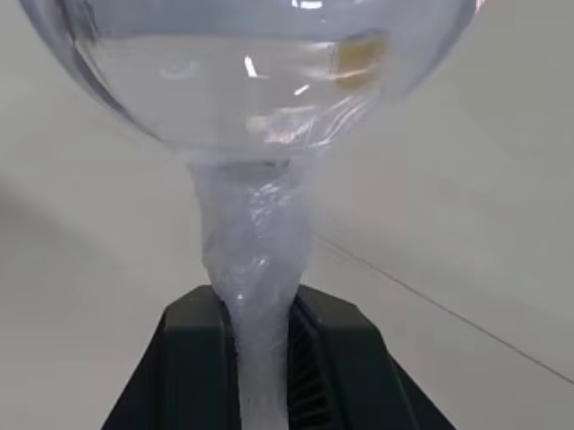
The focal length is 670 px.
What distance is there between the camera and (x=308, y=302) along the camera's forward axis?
0.282 ft

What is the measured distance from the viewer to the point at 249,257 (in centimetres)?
8.9

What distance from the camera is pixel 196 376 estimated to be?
68 millimetres

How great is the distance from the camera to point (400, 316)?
9.07 inches

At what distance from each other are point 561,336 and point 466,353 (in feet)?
0.109

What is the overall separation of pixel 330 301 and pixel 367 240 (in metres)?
0.172

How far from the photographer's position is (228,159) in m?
0.100

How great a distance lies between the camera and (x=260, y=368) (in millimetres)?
88

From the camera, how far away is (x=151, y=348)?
0.241 ft

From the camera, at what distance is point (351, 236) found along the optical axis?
0.850ft

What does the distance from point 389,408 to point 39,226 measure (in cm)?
20.9

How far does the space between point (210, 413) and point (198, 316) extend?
0.017 m

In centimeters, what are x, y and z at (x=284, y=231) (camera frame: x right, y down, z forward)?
(-0.1, 0.2, 9.2)

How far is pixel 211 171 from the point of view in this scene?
0.097 meters

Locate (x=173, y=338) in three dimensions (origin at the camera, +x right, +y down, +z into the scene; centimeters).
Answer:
(-1.3, 1.4, 7.3)

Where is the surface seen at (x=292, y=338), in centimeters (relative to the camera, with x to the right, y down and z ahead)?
(0.1, 1.6, 8.6)
